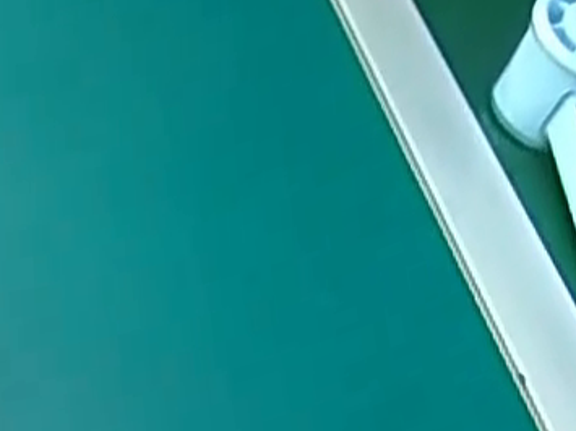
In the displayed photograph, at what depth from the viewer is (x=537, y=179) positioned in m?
0.52

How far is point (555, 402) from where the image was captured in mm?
441

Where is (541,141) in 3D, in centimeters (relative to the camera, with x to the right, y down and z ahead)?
(11.3, -3.3, 51.3)

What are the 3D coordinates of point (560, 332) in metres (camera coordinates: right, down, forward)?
(0.112, 0.048, 0.467)

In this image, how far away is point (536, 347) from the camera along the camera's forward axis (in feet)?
1.48

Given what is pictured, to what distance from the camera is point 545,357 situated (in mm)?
452

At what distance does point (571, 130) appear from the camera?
0.49 meters

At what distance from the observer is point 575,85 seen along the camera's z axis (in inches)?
19.20

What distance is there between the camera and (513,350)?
17.53 inches

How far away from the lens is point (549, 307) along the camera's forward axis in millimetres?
475

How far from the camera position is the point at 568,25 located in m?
0.49
